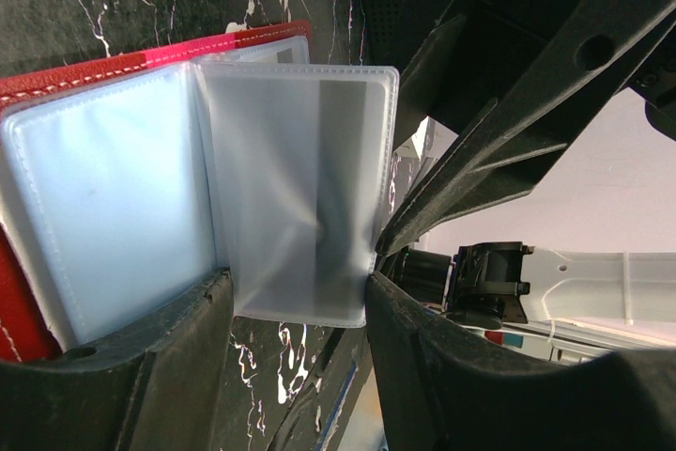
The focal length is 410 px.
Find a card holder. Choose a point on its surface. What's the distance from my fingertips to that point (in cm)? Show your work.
Where the fingertips would meet: at (296, 277), depth ≈ 14.9 cm
Card holder: at (201, 166), depth ≈ 12.8 cm
Forward = object depth - fingertip depth = 12.8 - 14.9 = -2.1 cm
Right of the fingertips ≈ -3.0 cm
Down from the fingertips ≈ -3.7 cm
Distance = √(forward² + right² + down²) = √((-2.1)² + (-3.0)² + (-3.7)²) = 5.2 cm
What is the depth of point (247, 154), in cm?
12.6
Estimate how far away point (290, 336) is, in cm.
23.6
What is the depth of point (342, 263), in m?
0.14
